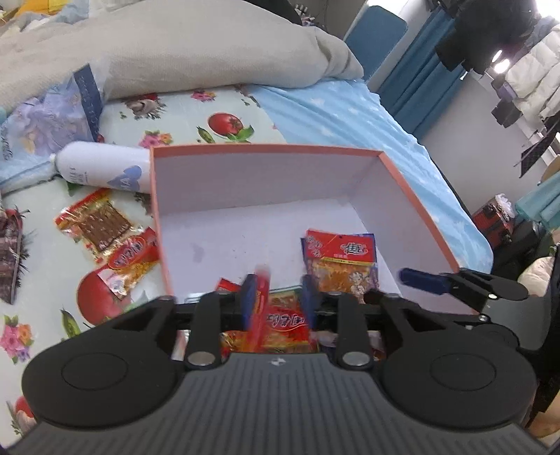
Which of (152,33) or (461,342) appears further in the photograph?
(152,33)

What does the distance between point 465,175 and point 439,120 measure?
0.52 meters

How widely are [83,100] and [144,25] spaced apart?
1.192 feet

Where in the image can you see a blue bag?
[53, 112]

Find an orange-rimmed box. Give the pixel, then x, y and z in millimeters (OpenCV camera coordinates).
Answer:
[266, 149], at (-16, -80, 293)

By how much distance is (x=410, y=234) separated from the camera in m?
0.36

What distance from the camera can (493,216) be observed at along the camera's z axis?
123.0 cm

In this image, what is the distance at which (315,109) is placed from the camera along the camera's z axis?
1.977ft

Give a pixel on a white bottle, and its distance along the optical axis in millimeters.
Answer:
[102, 169], 268 millimeters

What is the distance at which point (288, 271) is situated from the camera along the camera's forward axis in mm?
340

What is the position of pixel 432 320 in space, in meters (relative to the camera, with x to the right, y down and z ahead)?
(0.053, 0.035, 0.075)

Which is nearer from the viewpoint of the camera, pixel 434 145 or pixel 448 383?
pixel 448 383

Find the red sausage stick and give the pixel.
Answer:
[259,304]

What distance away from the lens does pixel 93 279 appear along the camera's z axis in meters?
0.24

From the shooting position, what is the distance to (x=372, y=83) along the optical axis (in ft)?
6.73

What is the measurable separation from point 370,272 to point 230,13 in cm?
73.4

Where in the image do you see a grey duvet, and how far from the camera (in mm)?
(175, 46), 426 mm

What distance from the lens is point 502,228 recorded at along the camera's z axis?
3.880 ft

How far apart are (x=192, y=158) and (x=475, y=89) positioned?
7.566 feet

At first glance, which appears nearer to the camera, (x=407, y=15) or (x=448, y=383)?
(x=448, y=383)

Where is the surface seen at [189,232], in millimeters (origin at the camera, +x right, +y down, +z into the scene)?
(-114, 16, 319)

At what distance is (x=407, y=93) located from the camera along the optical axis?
192.8 centimetres
